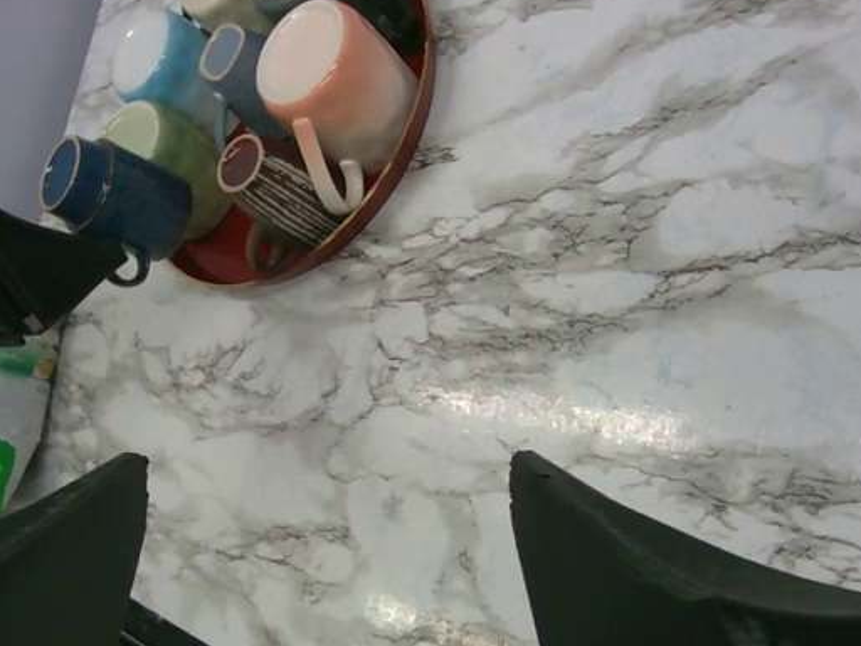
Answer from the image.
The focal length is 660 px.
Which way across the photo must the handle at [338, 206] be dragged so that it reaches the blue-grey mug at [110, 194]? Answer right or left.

Left.

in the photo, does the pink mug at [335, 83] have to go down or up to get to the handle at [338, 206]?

Down.

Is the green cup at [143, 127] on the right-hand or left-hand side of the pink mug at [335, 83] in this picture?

Left.

